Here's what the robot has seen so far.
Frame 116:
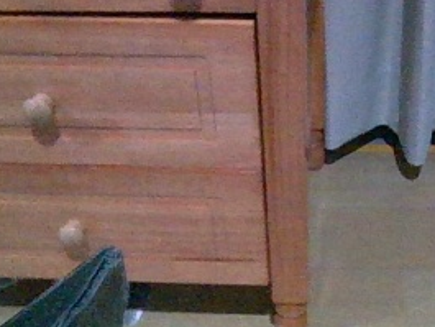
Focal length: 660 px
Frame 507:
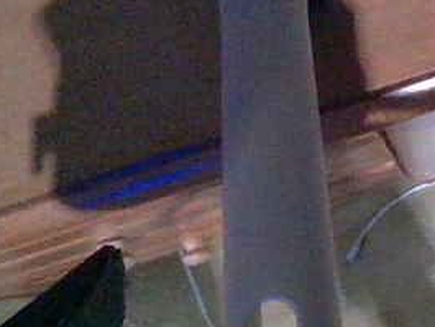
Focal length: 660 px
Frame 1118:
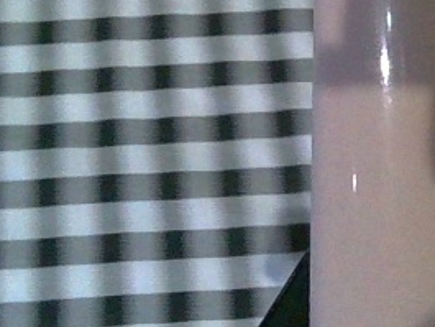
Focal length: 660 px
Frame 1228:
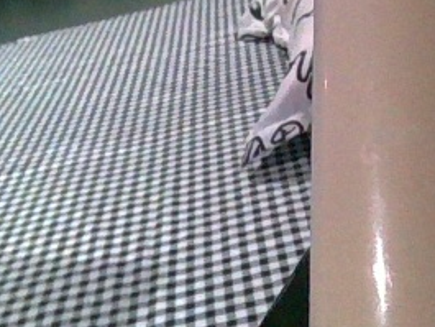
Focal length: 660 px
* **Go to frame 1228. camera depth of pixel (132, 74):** 135.6 centimetres.
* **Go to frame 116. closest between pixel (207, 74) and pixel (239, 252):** Pixel (207, 74).
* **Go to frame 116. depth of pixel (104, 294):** 9.8 centimetres.
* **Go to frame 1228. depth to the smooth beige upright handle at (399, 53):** 8.0 centimetres.
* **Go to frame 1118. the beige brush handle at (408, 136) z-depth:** 7.4 centimetres.
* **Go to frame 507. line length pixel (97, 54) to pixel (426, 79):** 12.3 centimetres.
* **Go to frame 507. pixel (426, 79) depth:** 21.3 centimetres.
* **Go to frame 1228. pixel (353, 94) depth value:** 8.2 centimetres.
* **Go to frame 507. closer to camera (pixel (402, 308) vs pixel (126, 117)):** Pixel (126, 117).
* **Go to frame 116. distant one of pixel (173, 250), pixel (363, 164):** Pixel (363, 164).
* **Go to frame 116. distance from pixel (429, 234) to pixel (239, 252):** 40.4 centimetres.
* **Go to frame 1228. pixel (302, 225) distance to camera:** 77.8 centimetres.
